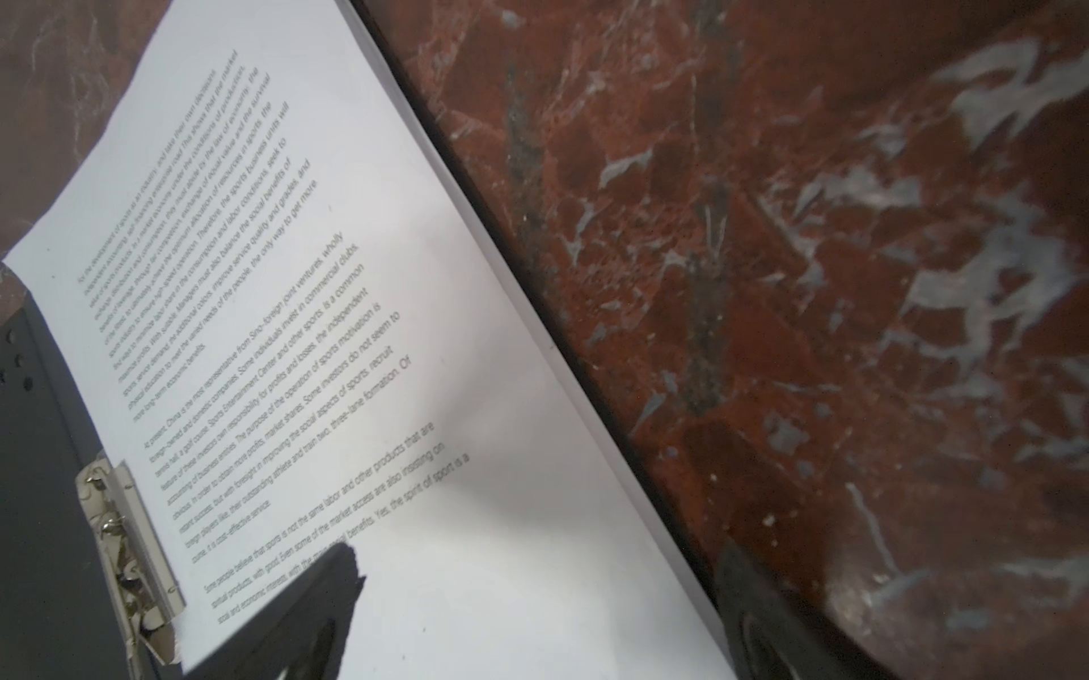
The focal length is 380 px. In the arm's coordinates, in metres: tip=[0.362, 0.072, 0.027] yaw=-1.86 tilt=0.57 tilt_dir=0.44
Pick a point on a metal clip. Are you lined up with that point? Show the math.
Metal clip: pixel (145, 596)
Going straight down, the gripper lands at: (552, 524)
Gap right in the picture ≈ -0.198 m
Gap up in the picture ≈ -0.064 m
Picture right, in the arm's axes = (cos(yaw), sin(yaw)) = (cos(-1.86), sin(-1.86)) = (-0.285, -0.958)
Picture up, in the arm's axes = (-sin(yaw), cos(yaw)) = (0.958, -0.285)
Move = gap right × picture right + gap up × picture up = -0.198 × (-0.285, -0.958) + (-0.064) × (0.958, -0.285) = (-0.005, 0.208) m
New position = tip + move = (0.362, 0.072) + (-0.005, 0.208) = (0.357, 0.280) m
Distance to move = √((-0.005)² + 0.208²) = 0.208 m
Lined up (within 0.02 m)? 0.208 ≥ 0.02, so no
